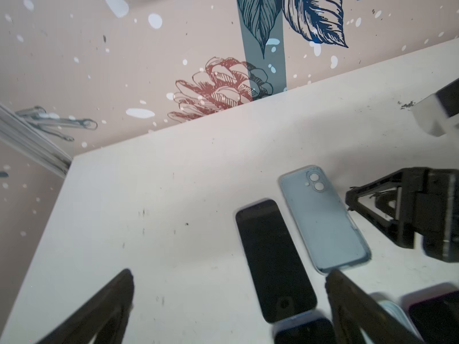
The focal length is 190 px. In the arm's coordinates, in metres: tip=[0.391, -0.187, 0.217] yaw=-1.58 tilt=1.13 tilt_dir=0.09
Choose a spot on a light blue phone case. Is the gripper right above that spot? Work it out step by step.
Light blue phone case: at (335, 242)
Spot straight below the gripper: (259, 307)
Error right in the image ≈ 0.114 m
Error up in the image ≈ 0.068 m
Image right, in the arm's axes = (cos(yaw), sin(yaw)) = (cos(-1.58), sin(-1.58)) = (-0.009, -1.000)
Image up, in the arm's axes = (-sin(yaw), cos(yaw)) = (1.000, -0.009)
Move = error right × image right + error up × image up = 0.114 × (-0.009, -1.000) + 0.068 × (1.000, -0.009) = (0.067, -0.115) m
Goal = tip + move = (0.391, -0.187) + (0.067, -0.115) = (0.458, -0.302) m
Length of the move = √(0.067² + (-0.115)²) = 0.133 m
Lined up (within 0.02 m)? 0.133 ≥ 0.02, so no
